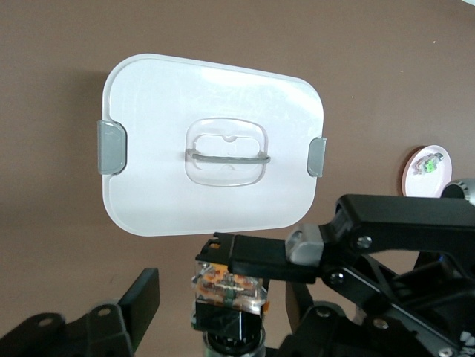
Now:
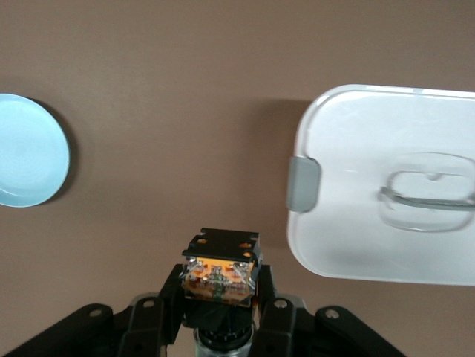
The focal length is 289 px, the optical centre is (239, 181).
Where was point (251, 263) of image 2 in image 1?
moved
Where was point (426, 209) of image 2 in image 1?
[226, 166]
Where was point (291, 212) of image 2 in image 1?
[103, 176]
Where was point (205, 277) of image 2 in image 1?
moved
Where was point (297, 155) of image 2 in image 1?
[102, 119]
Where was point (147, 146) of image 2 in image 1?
out of view
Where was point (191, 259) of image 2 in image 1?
moved
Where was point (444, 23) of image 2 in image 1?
[248, 18]
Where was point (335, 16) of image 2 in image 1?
out of view
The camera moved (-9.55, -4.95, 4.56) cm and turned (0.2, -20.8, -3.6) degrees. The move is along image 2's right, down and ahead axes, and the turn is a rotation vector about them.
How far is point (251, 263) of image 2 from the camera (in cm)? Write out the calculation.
Same point in image 1: it moved, so can't triangulate
Depth ≈ 13.2 cm
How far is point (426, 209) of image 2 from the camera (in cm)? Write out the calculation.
Same point in image 1: (226, 166)
Lens distortion: small
Without the rotation = (226, 166) rotated by (-0.2, 20.8, 3.6) degrees = (335, 169)
Parallax in x = 335 - 426 = -91 px
Pixels from centre = 335 - 239 = 96 px
Depth = (focal length × move right - pixels from centre × move ahead) / parallax = (289 × (-9.55) - 96 × 4.56) / (-91) = (-2759.95 - 437.76) / (-91) = -3197.71 / (-91) = 35.1 cm
